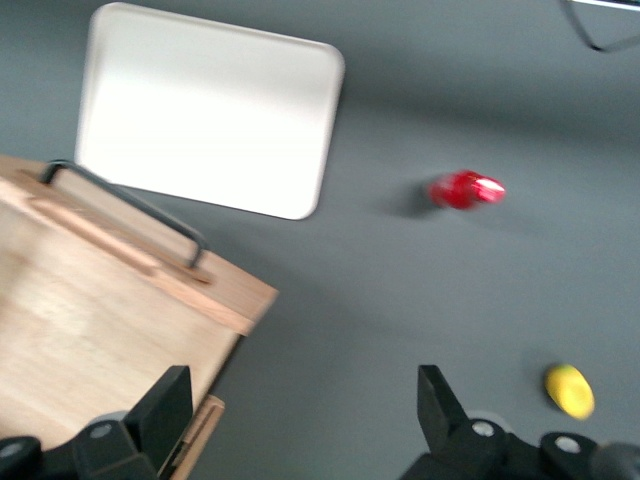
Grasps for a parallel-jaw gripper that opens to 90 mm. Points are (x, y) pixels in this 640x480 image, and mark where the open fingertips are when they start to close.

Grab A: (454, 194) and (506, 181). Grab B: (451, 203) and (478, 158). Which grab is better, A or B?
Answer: A

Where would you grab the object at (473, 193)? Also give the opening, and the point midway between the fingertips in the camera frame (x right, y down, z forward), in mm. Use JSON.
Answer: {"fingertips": [[464, 211], [491, 166]], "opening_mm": 61, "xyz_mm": [180, -61, 451]}

